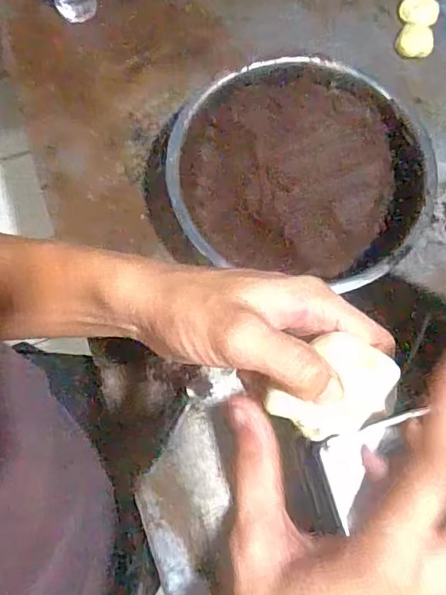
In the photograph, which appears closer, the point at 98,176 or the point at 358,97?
the point at 358,97

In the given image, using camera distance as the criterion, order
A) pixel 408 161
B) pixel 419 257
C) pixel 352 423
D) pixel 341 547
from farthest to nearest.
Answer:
pixel 419 257
pixel 408 161
pixel 352 423
pixel 341 547

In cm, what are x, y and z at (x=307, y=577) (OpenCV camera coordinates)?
(3.5, 11.5, 21.8)

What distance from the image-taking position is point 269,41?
96.6 cm

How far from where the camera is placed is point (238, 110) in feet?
2.376

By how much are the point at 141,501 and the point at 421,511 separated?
56.2 centimetres

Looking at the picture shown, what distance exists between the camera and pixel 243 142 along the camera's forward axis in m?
0.725

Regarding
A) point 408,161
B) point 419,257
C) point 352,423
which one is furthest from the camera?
point 419,257

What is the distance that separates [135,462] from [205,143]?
449 mm

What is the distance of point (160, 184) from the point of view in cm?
76.4

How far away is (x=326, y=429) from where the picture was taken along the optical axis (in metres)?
0.257

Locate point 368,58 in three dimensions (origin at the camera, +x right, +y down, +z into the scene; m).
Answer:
(0.276, -0.454, 0.970)

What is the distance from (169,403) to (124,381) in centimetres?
7.0

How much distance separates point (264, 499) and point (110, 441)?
527mm

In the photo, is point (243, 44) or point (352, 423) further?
point (243, 44)

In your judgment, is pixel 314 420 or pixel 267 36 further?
pixel 267 36

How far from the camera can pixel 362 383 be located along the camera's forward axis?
0.833 ft

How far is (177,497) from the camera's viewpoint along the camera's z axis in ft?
2.311

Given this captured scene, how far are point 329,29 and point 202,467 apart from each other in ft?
2.618

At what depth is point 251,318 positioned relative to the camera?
24.5 cm

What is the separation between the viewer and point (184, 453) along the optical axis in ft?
2.356

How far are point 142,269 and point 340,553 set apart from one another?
0.548ft

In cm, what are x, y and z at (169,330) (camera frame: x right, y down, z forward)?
(-2.7, 1.7, 26.9)
